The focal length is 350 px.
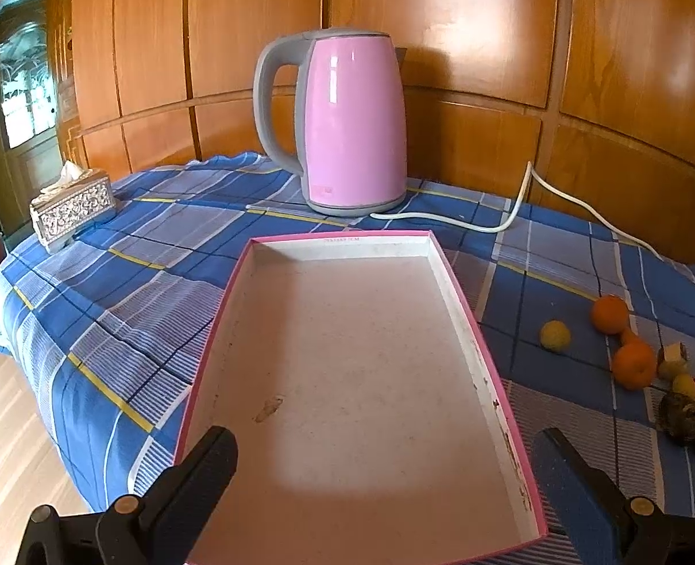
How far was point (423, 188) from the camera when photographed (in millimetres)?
512

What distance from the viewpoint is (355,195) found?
16.81 inches

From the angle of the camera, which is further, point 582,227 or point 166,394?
point 582,227

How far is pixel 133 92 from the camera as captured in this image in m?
0.764

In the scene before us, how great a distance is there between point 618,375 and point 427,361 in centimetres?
16.0

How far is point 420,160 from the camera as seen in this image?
557mm

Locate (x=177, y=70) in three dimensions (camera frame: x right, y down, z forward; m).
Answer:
(-0.417, -0.517, 0.666)

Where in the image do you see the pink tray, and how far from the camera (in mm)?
(363, 396), 219 mm

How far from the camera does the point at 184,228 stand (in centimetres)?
46.7

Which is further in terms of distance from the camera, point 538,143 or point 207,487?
point 538,143

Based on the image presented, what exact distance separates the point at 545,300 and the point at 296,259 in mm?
251

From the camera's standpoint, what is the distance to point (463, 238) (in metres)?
0.388

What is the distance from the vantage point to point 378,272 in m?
0.333

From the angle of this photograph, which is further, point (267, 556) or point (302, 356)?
point (302, 356)

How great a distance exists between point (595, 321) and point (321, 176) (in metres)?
0.345

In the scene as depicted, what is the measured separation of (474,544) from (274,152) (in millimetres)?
436

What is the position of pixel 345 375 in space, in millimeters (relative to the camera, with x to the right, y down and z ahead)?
(-2, 63, 234)

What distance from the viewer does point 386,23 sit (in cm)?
45.4
